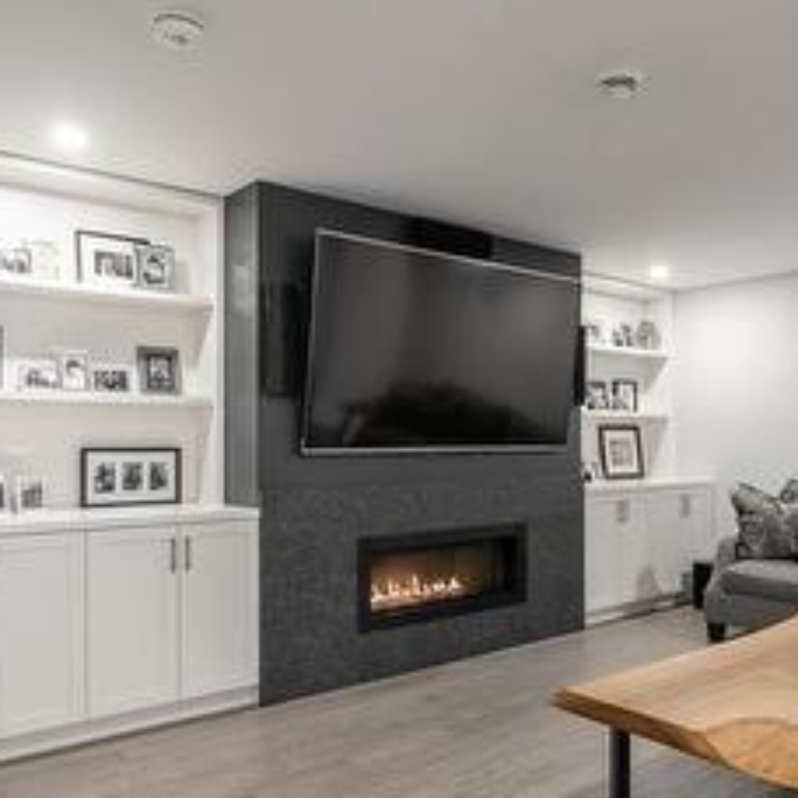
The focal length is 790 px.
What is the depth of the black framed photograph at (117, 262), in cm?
366.2
